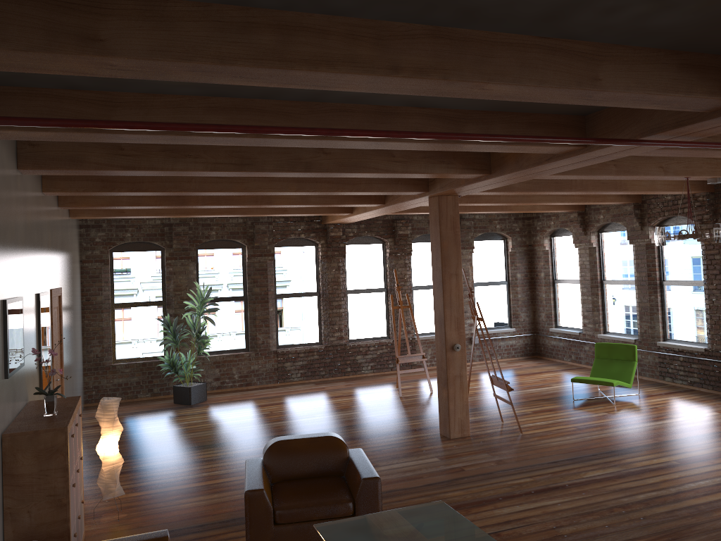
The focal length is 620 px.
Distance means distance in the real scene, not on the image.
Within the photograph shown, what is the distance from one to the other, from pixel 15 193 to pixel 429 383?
299 inches

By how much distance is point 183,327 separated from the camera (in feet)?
35.0

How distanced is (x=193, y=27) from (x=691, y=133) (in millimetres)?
3636

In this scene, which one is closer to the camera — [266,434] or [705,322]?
[266,434]

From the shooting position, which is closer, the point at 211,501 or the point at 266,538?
the point at 266,538

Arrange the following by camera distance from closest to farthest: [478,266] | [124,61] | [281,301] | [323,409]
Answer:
[124,61] < [323,409] < [281,301] < [478,266]

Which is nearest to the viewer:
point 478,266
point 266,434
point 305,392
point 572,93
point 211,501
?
point 572,93

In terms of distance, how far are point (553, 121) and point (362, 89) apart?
245cm

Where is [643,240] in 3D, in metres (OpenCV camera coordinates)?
(5.00, -0.02, 11.01)

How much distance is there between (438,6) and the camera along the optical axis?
2836mm

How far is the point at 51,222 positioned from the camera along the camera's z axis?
281 inches

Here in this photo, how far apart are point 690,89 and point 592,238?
9.05m

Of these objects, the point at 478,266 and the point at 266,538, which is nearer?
the point at 266,538

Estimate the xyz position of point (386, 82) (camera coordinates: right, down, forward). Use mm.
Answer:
(126, -782, 3059)

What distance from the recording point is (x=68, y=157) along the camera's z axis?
16.9ft

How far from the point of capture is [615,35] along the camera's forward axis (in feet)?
10.9

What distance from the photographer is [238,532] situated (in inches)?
210

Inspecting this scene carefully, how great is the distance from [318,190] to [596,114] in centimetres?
340

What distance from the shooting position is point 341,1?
108 inches

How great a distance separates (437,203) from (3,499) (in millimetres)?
5550

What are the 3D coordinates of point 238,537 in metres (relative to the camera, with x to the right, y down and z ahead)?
(-1.02, 2.48, 5.22)

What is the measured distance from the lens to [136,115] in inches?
156

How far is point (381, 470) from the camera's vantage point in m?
6.76
